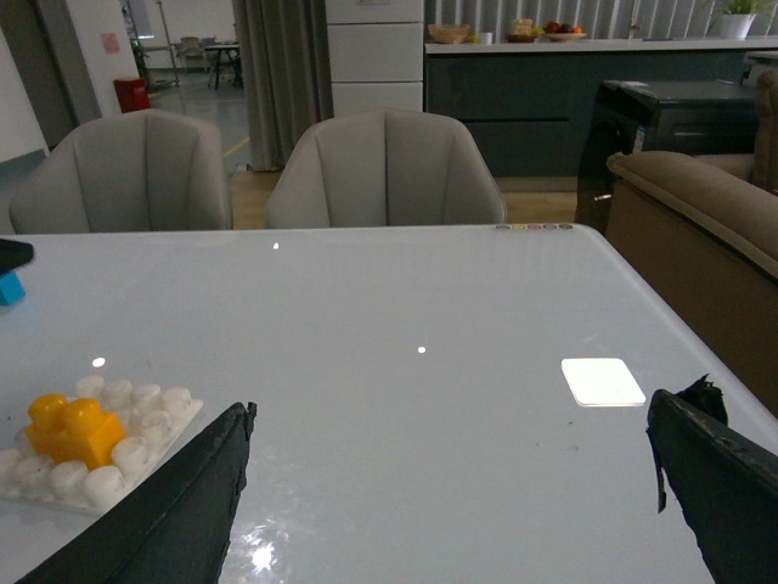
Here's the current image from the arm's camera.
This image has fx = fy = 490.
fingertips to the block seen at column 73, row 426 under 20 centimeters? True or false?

False.

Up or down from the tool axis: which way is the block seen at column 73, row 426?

Down.

